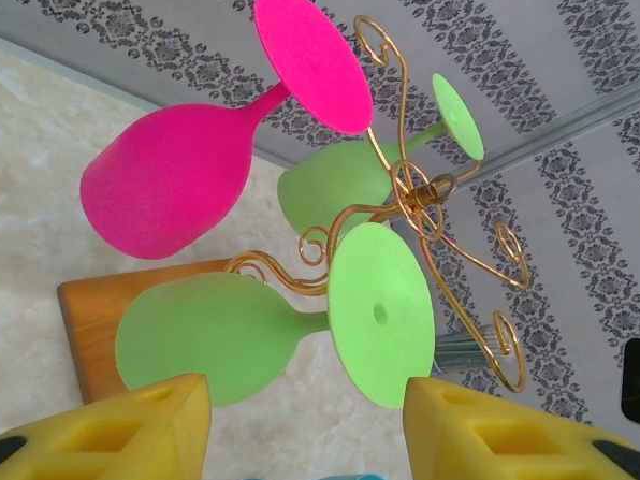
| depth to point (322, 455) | 56.0cm. |
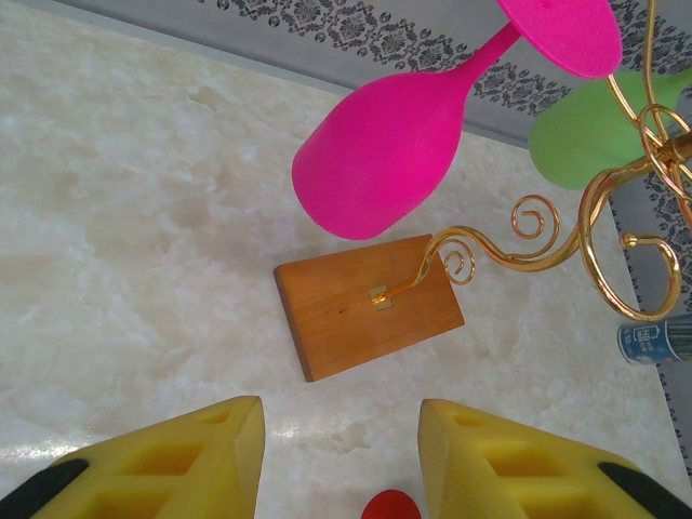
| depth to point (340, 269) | 45.8cm. |
